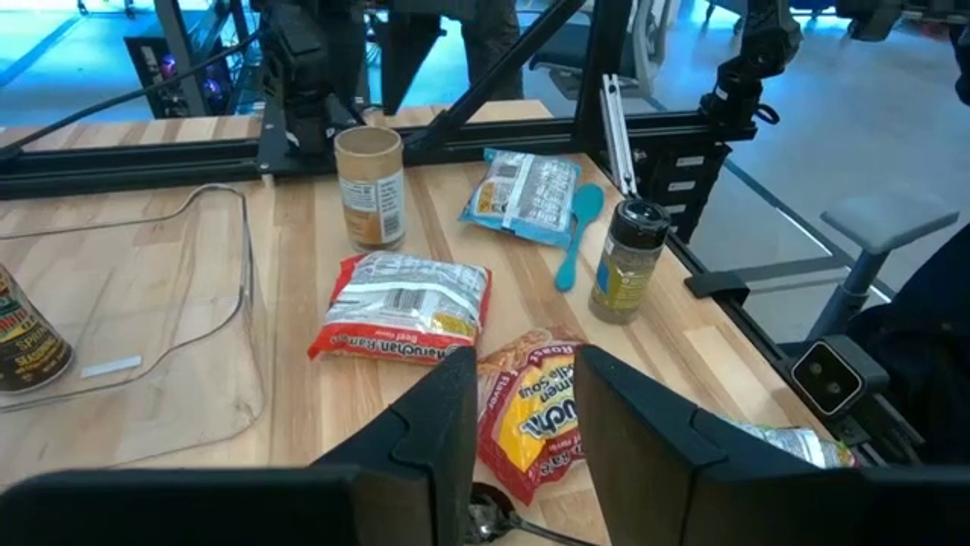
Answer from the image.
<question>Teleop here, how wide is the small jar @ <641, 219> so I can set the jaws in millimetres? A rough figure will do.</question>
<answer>41 mm</answer>
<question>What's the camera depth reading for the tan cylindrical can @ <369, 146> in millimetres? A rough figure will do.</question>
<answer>453 mm</answer>
